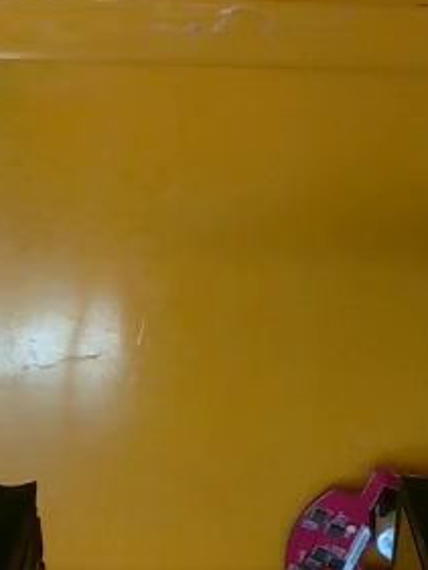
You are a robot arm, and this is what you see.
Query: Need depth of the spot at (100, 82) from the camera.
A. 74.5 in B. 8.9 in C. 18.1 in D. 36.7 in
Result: B.
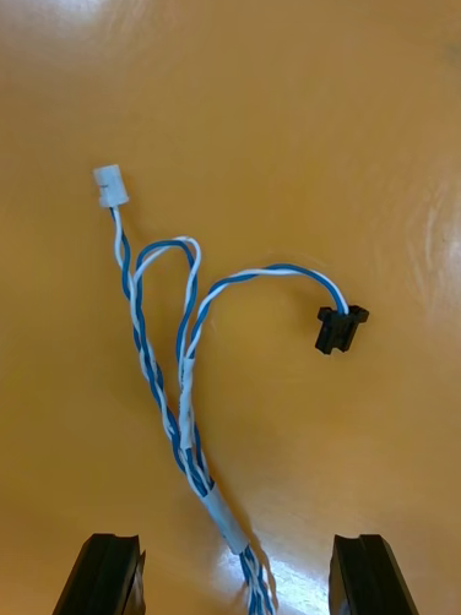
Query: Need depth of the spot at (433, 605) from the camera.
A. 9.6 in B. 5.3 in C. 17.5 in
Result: B.
